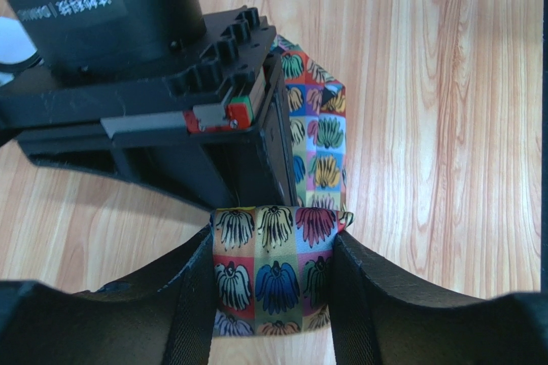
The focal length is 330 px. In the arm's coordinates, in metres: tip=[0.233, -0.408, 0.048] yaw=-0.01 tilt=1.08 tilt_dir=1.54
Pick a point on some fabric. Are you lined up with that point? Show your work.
Fabric: at (272, 244)
Going straight down, the gripper lands at: (273, 227)
Gap right in the picture ~ -0.001 m
Gap up in the picture ~ -0.009 m
Picture right, in the arm's axes = (cos(yaw), sin(yaw)) = (cos(-0.01), sin(-0.01)) = (1.000, -0.010)
Picture up, in the arm's axes = (-sin(yaw), cos(yaw)) = (0.010, 1.000)
Move = gap right * picture right + gap up * picture up = -0.001 * (1.000, -0.010) + (-0.009) * (0.010, 1.000) = (-0.001, -0.009) m
Target = tip + move = (0.233, -0.408) + (-0.001, -0.009) = (0.232, -0.417) m
Distance to move = sqrt((-0.001)**2 + (-0.009)**2) = 0.009 m
Lined up (within 0.02 m)? 0.009 < 0.02, so yes
